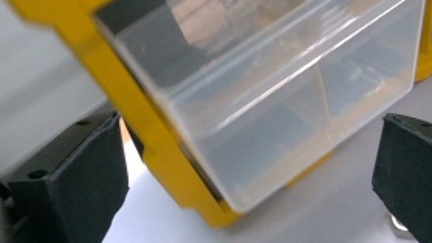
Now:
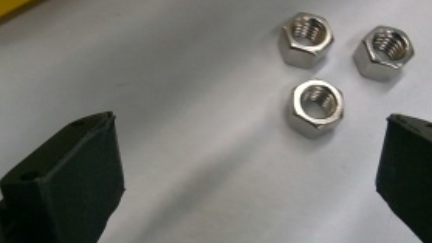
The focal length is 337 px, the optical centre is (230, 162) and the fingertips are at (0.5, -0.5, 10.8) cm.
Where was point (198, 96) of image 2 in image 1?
out of view
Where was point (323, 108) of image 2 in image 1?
out of view
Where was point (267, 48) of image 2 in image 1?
[382, 227]
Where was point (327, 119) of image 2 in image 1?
out of view
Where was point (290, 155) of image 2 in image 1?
out of view
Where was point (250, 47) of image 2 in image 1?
[371, 226]
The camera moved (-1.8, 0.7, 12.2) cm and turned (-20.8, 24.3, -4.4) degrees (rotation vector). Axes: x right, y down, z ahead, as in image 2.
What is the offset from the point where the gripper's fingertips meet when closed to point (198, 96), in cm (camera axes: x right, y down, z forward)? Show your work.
Same point in image 1: out of view, so can't triangulate
Depth ≈ 14.5 cm
Right of the camera = (x - centre x) · depth / focal length = (198 - 230) · 14.5 / 337 = -1.4 cm
Down from the camera = (y - centre y) · depth / focal length = (96 - 162) · 14.5 / 337 = -2.8 cm
From the fingertips = (right, down, depth) - fingertips = (-1.4, -2.8, 14.5) - (0.5, -0.5, 10.8) = (-1.9, -2.3, 3.7) cm
Between the fingers? no
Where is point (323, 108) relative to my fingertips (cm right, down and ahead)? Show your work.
Same point in image 1: out of view, so can't triangulate
Depth ≈ 14.5 cm
Right of the camera = (x - centre x) · depth / focal length = (323 - 230) · 14.5 / 337 = 4.0 cm
Down from the camera = (y - centre y) · depth / focal length = (108 - 162) · 14.5 / 337 = -2.3 cm
From the fingertips = (right, down, depth) - fingertips = (4.0, -2.3, 14.5) - (0.5, -0.5, 10.8) = (3.5, -1.8, 3.7) cm
Between the fingers? no
